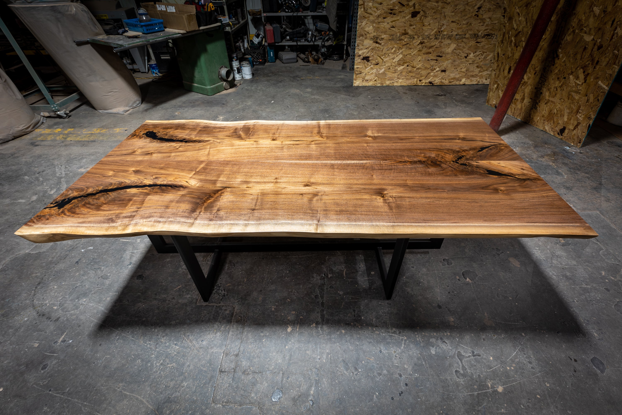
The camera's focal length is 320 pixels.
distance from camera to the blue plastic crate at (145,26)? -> 119.3 inches
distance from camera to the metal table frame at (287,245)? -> 69.2 inches
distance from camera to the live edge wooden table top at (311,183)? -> 51.3 inches
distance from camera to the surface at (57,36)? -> 113.5 inches
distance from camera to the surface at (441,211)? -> 46.0 inches
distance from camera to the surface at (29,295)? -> 66.9 inches
